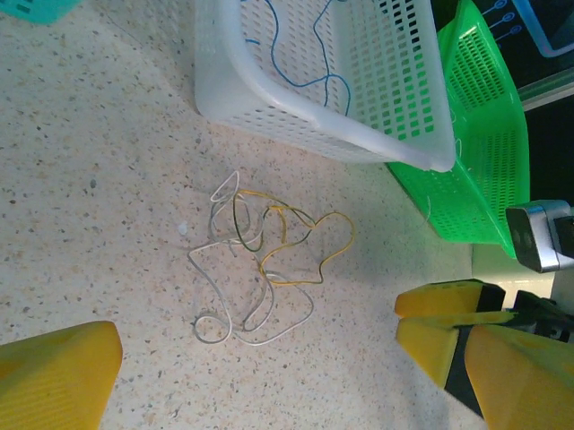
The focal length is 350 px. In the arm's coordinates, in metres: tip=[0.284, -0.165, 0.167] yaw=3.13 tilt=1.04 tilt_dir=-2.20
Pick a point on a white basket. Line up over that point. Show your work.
White basket: at (381, 45)
Spot straight below the gripper: (106, 332)
Offset right in the image ≈ 0.223 m
Offset up in the image ≈ 0.307 m
Image right, in the arm's axes = (cos(yaw), sin(yaw)) = (cos(3.13), sin(3.13)) = (-1.000, 0.012)
Image up, in the arm's axes = (-sin(yaw), cos(yaw)) = (-0.012, -1.000)
Move = offset right × image right + offset up × image up = 0.223 × (-1.000, 0.012) + 0.307 × (-0.012, -1.000) = (-0.227, -0.304) m
Goal = tip + move = (0.284, -0.165) + (-0.227, -0.304) = (0.057, -0.469) m
Length of the move = √((-0.227)² + (-0.304)²) = 0.379 m
Lined up before the move (within 0.02 m)? 0.379 ≥ 0.02, so no
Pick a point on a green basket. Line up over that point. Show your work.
Green basket: at (465, 201)
Spot straight below the gripper: (106, 332)
Offset right in the image ≈ 0.347 m
Offset up in the image ≈ 0.145 m
Image right, in the arm's axes = (cos(yaw), sin(yaw)) = (cos(3.13), sin(3.13)) = (-1.000, 0.012)
Image up, in the arm's axes = (-sin(yaw), cos(yaw)) = (-0.012, -1.000)
Move = offset right × image right + offset up × image up = 0.347 × (-1.000, 0.012) + 0.145 × (-0.012, -1.000) = (-0.349, -0.141) m
Goal = tip + move = (0.284, -0.165) + (-0.349, -0.141) = (-0.065, -0.306) m
Length of the move = √((-0.349)² + (-0.141)²) = 0.376 m
Lined up before the move (within 0.02 m)? 0.376 ≥ 0.02, so no
